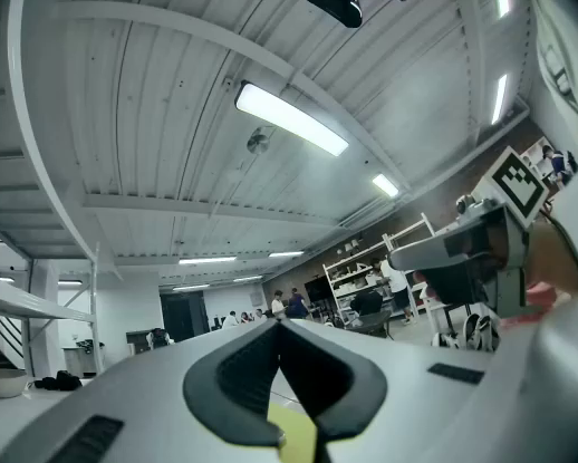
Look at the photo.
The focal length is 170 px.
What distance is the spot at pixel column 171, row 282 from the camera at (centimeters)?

398.9 cm

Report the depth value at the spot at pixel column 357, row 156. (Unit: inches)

95.5 in

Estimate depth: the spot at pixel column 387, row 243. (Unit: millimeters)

3650 mm

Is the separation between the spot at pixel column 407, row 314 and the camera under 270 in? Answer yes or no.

Yes

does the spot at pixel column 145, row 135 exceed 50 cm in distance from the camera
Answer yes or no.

Yes

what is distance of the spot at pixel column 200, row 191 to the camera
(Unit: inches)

80.2 in

